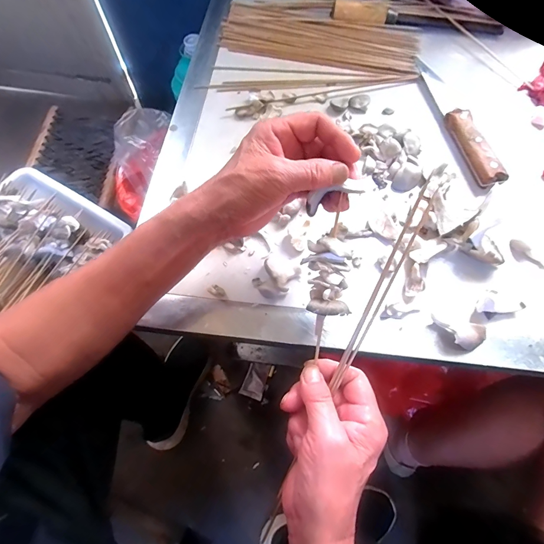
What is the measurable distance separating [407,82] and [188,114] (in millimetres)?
312

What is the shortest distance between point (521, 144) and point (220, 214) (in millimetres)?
414

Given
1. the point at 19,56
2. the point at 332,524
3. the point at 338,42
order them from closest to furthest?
the point at 332,524, the point at 338,42, the point at 19,56

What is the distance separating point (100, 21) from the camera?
952 millimetres

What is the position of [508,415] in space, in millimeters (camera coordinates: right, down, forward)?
(335, 203, 469)

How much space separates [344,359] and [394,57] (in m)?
0.461

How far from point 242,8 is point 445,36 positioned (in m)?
0.322

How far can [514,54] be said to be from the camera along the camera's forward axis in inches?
20.30

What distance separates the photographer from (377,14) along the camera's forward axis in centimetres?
50.8

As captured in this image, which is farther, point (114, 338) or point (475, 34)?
point (475, 34)

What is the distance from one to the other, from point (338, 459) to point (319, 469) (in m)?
0.015

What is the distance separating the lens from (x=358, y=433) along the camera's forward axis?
246 mm

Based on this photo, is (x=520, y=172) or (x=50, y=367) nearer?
(x=50, y=367)

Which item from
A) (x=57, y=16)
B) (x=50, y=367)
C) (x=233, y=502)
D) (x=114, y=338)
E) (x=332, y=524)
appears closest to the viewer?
(x=332, y=524)

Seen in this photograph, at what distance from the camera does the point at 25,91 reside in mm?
1148

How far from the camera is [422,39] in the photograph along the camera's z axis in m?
0.508

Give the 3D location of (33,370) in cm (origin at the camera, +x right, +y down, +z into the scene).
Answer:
(-18.7, 7.8, 25.7)

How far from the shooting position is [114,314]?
277 mm

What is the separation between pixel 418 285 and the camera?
1.124 ft

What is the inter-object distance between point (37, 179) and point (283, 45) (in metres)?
0.504

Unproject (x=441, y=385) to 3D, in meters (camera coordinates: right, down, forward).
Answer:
(0.311, 0.209, 0.610)

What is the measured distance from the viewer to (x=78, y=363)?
280 mm

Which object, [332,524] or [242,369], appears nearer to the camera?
[332,524]
